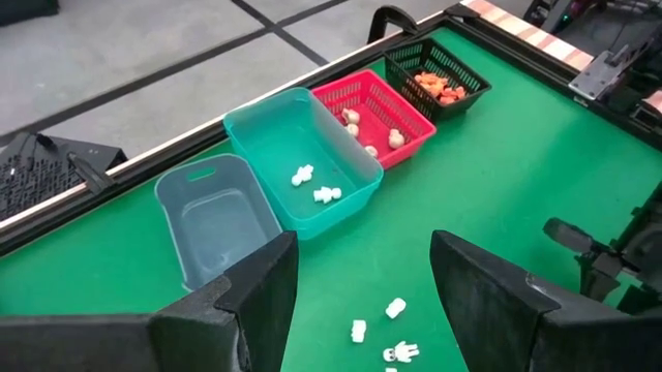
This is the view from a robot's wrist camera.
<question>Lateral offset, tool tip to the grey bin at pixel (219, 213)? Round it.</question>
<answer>Left 0.15 metres</answer>
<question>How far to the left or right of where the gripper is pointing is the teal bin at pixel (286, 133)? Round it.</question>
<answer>Left 0.08 metres</answer>
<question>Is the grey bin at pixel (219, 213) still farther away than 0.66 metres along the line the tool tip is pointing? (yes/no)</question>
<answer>No</answer>
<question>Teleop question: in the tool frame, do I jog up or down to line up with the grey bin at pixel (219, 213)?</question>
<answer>Down</answer>
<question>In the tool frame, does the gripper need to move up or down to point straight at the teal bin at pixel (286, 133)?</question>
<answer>Down</answer>
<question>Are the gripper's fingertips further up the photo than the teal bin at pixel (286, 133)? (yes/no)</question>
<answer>No</answer>
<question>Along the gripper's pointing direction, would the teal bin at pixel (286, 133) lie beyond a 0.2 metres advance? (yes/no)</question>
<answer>Yes</answer>
